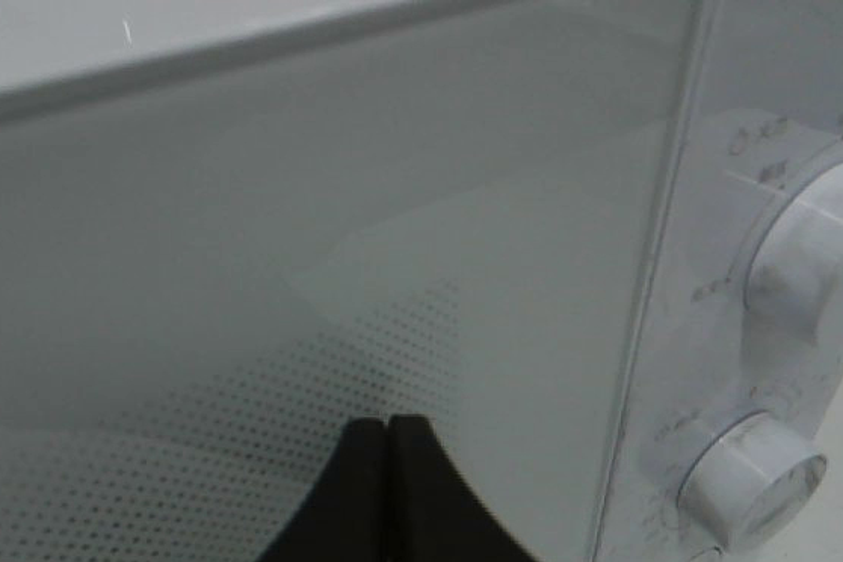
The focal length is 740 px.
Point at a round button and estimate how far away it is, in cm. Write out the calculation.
Position in the image: (762, 469)
Endpoints: (706, 528), (799, 435)
Span in pixels = √((799 − 706)² + (528 − 435)²) = 132 px
True span ≈ 3.3 cm
Distance from the camera = focal length × true span / span in pixels = 740 × 3.3 / 132 = 18.5 cm
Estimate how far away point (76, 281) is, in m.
0.085
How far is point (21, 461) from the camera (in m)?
0.092
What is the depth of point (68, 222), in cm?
8.2
